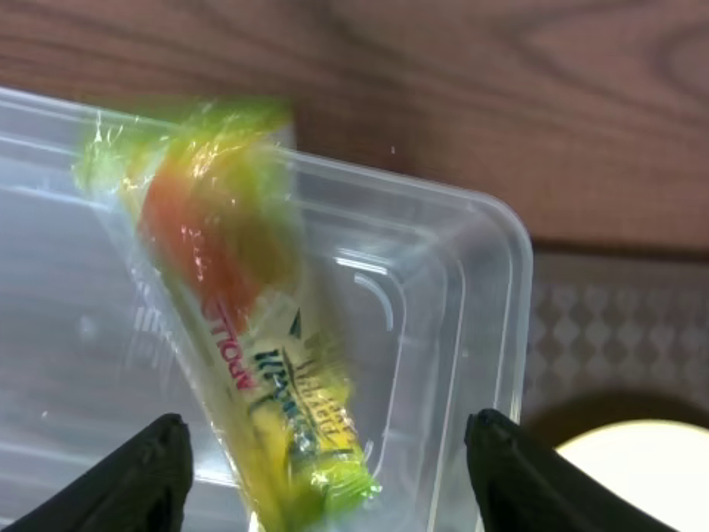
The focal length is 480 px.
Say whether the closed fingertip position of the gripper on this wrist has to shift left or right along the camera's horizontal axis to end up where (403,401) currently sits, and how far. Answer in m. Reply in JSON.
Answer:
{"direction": "right", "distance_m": 0.030}

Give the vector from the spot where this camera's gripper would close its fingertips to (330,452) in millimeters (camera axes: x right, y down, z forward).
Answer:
(-1, 23, 51)

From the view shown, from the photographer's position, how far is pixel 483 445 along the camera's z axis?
7.9 centimetres

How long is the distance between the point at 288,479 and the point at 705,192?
278 millimetres

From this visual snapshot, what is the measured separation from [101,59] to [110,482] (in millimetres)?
247

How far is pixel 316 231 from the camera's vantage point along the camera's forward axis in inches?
9.32

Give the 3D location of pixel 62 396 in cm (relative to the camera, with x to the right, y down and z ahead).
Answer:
(-13.4, 6.0, 21.1)

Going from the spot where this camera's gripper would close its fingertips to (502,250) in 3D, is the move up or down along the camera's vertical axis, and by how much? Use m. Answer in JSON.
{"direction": "up", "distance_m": 0.042}

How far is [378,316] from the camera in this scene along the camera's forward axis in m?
0.236

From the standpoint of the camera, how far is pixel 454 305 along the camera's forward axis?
242 millimetres

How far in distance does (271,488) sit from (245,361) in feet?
0.128

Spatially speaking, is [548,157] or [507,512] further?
[548,157]

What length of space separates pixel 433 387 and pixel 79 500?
18.8 cm

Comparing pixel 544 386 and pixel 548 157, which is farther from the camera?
pixel 548 157

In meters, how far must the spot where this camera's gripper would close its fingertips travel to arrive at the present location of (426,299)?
0.150

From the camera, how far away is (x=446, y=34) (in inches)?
10.77

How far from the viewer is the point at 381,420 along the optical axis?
0.748 ft

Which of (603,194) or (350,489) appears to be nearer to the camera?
(350,489)

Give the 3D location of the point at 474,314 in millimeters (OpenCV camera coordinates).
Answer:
(60, 24, 245)

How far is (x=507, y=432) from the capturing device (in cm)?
8.1

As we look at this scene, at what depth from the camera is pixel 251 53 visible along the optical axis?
0.256m

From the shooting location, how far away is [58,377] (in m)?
0.212

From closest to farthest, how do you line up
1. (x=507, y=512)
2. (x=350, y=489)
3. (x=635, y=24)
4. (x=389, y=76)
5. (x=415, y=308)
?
(x=507, y=512) → (x=350, y=489) → (x=415, y=308) → (x=389, y=76) → (x=635, y=24)

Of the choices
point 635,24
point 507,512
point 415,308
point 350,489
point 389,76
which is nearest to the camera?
point 507,512

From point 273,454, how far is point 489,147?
199mm

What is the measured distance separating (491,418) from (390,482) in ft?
0.515

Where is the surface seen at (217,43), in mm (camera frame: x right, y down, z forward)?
(-74, -120, 254)
